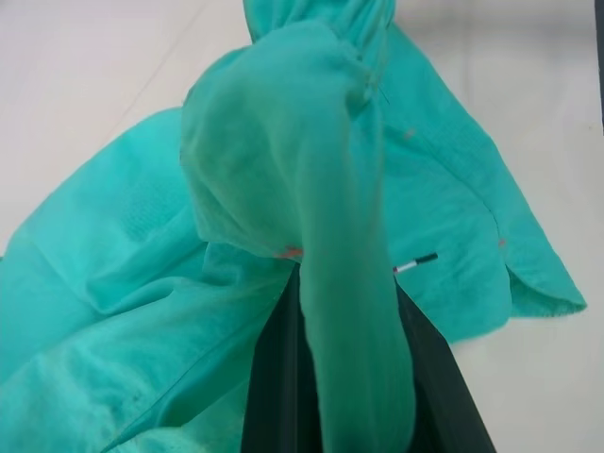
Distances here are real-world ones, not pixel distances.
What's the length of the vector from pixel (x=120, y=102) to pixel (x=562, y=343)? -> 14.5 inches
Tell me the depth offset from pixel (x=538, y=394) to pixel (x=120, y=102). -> 5.3 inches
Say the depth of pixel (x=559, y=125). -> 10.9 inches
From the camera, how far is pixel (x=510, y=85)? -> 11.7 inches
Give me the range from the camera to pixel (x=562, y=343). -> 7.8 inches
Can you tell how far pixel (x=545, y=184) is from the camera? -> 9.9 inches
